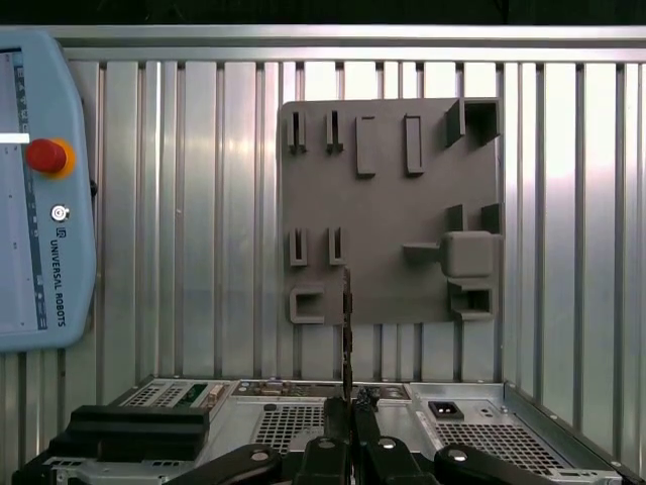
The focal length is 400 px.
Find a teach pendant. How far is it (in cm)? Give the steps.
Position in the image: (40, 193)
Opposite edges: (48, 35), (48, 348)
Size in the image = 348 - 35 = 313 px
True size ≈ 28.7 cm
Distance = focal length · true size / size in the image = 400 · 28.7 / 313 = 36.7 cm
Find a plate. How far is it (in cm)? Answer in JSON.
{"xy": [389, 212], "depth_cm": 38.7}
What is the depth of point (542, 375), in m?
0.389
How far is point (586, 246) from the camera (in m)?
0.389
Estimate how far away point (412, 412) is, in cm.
31.5
